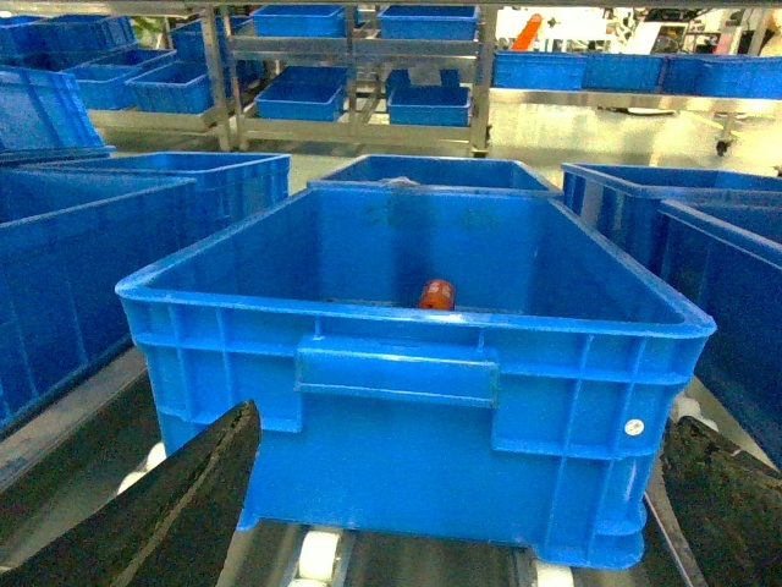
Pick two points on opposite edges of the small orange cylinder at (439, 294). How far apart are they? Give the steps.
True size ~ 4.2 cm
Endpoints: (421, 293), (453, 295)
Apparent size = sqrt((453 - 421)**2 + (295 - 293)**2) = 32 px
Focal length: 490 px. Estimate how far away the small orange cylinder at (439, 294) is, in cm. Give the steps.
Depth = focal length * true size / apparent size = 490 * 4.2 / 32 = 64.3 cm
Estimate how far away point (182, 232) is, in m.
0.69
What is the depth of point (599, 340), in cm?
24.6
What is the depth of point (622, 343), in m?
0.25
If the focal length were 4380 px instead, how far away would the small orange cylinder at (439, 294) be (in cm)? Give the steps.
Depth = focal length * true size / apparent size = 4380 * 4.2 / 32 = 574.9 cm
